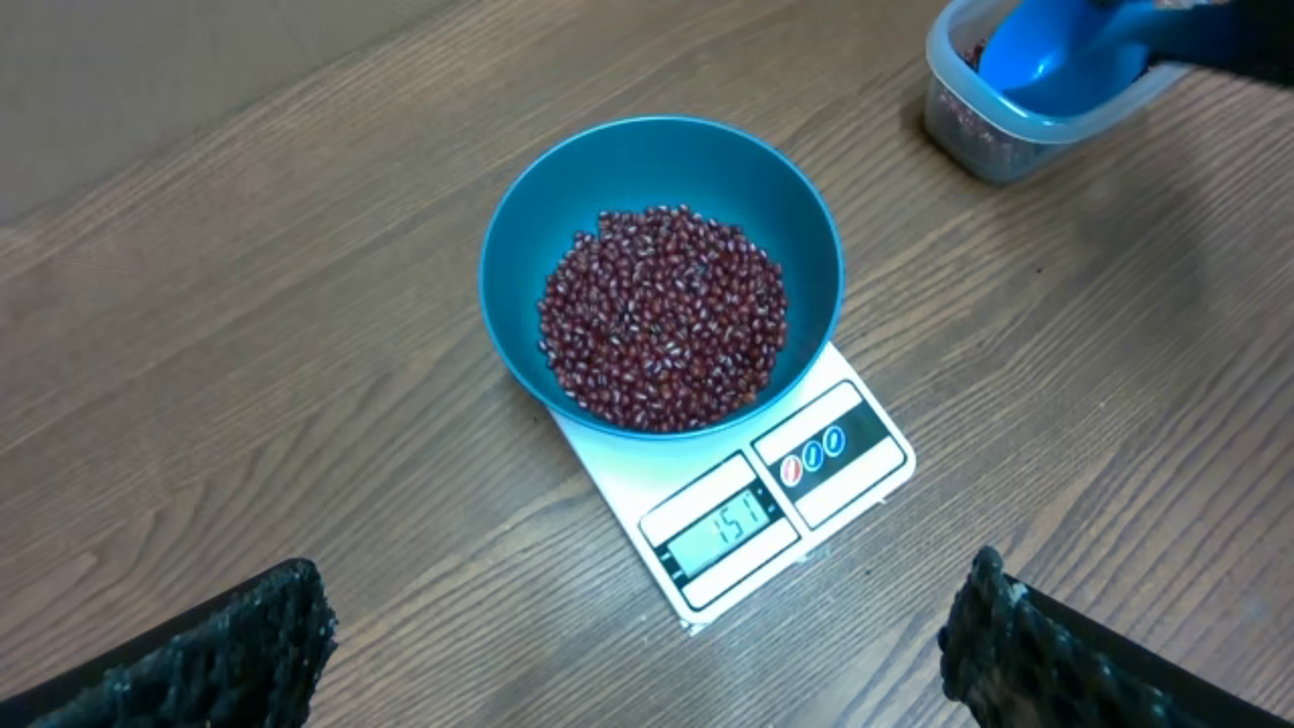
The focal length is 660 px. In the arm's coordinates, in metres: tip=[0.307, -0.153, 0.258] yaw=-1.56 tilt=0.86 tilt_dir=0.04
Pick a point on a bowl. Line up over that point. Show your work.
Bowl: at (639, 162)
Going straight down, the gripper lands at: (661, 633)
Error right in the picture ≈ -0.012 m
Error up in the picture ≈ 0.231 m
Picture right, in the arm's axes = (cos(yaw), sin(yaw)) = (cos(-1.56), sin(-1.56)) = (0.011, -1.000)
Picture up, in the arm's axes = (-sin(yaw), cos(yaw)) = (1.000, 0.011)
Move = error right · picture right + error up · picture up = -0.012 · (0.011, -1.000) + 0.231 · (1.000, 0.011) = (0.231, 0.015) m
Target = tip + move = (0.307, -0.153) + (0.231, 0.015) = (0.538, -0.138) m
Length of the move = √(0.231² + 0.015²) = 0.231 m
Lined up before the move (within 0.02 m)? 0.231 ≥ 0.02, so no
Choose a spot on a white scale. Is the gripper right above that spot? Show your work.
White scale: at (730, 498)
Going straight down, the gripper lands at: (661, 633)
Error right in the picture ≈ 0.037 m
Error up in the picture ≈ 0.066 m
Picture right, in the arm's axes = (cos(yaw), sin(yaw)) = (cos(-1.56), sin(-1.56)) = (0.011, -1.000)
Picture up, in the arm's axes = (-sin(yaw), cos(yaw)) = (1.000, 0.011)
Move = error right · picture right + error up · picture up = 0.037 · (0.011, -1.000) + 0.066 · (1.000, 0.011) = (0.066, -0.036) m
Target = tip + move = (0.307, -0.153) + (0.066, -0.036) = (0.373, -0.189) m
Length of the move = √(0.066² + (-0.036)²) = 0.075 m
Lined up (within 0.02 m)? 0.075 ≥ 0.02, so no
